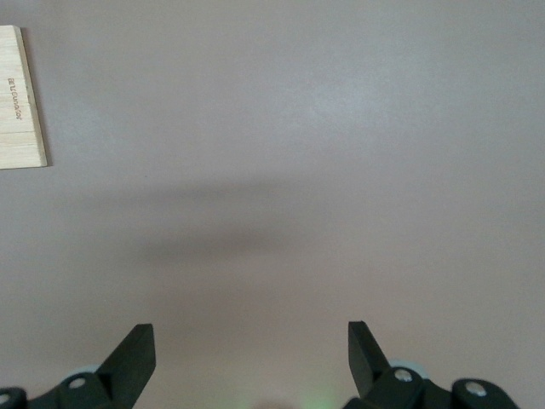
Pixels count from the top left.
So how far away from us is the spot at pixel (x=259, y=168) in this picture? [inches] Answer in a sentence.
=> In camera coordinates, the spot at pixel (x=259, y=168) has a depth of 23.6 in.
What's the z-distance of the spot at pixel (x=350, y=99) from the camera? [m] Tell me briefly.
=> The depth of the spot at pixel (x=350, y=99) is 0.567 m.
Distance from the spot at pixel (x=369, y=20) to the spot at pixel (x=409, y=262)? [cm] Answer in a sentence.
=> A straight line from the spot at pixel (x=409, y=262) to the spot at pixel (x=369, y=20) would be 43.1 cm long.
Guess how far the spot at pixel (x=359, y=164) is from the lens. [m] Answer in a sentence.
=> From where the picture was taken, the spot at pixel (x=359, y=164) is about 0.588 m away.
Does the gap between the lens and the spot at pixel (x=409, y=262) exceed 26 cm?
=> Yes.
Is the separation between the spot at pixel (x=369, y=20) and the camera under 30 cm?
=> No.
